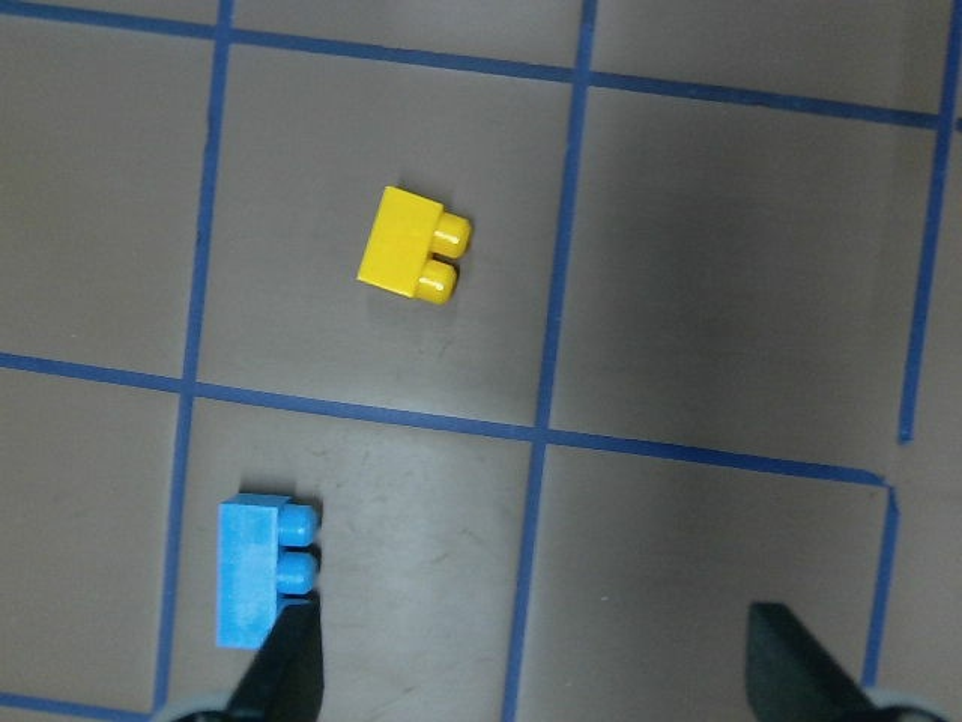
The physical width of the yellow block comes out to 6 cm.
